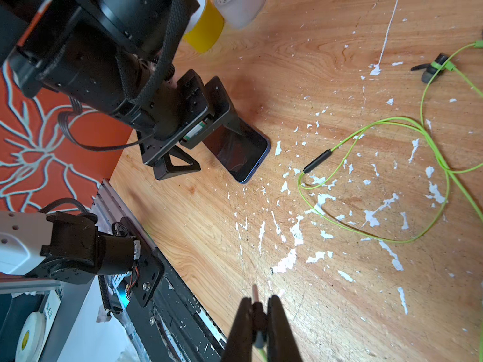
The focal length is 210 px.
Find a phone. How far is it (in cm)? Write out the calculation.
Location: (241, 152)
Edges: (221, 164), (259, 131)
Size in pixels = sqrt((259 - 221)^2 + (164 - 131)^2) = 50 px
Physical size ≈ 7.5 cm
Depth = focal length * physical size / size in pixels = 210 * 7.5 / 50 = 31.5 cm
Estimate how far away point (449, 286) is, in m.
0.166
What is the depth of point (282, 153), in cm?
28.8
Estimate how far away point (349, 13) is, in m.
0.285
